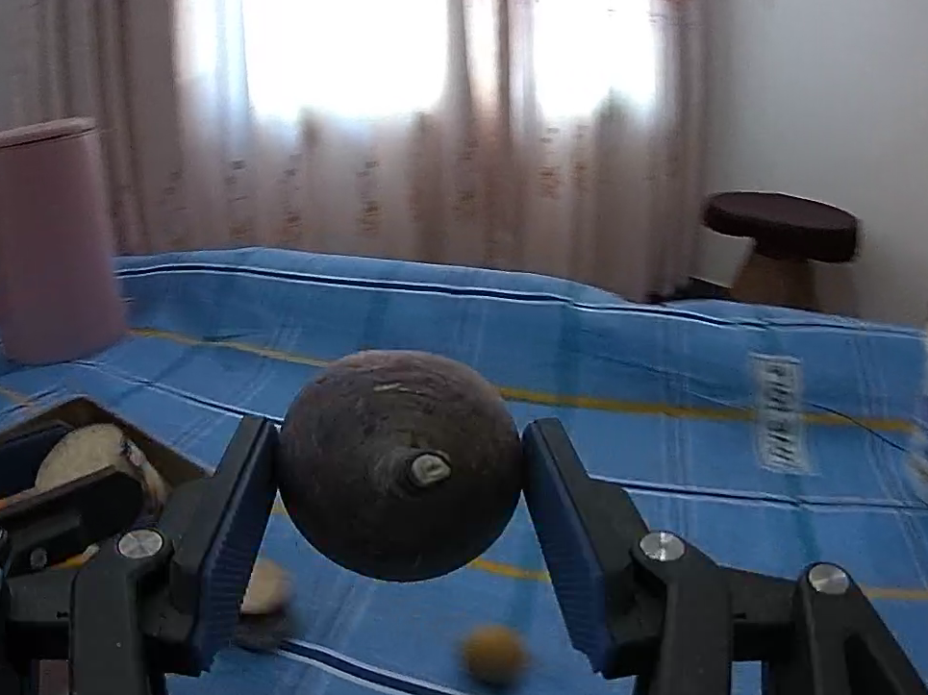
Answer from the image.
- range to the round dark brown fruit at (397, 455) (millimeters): 98
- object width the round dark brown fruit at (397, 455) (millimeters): 47
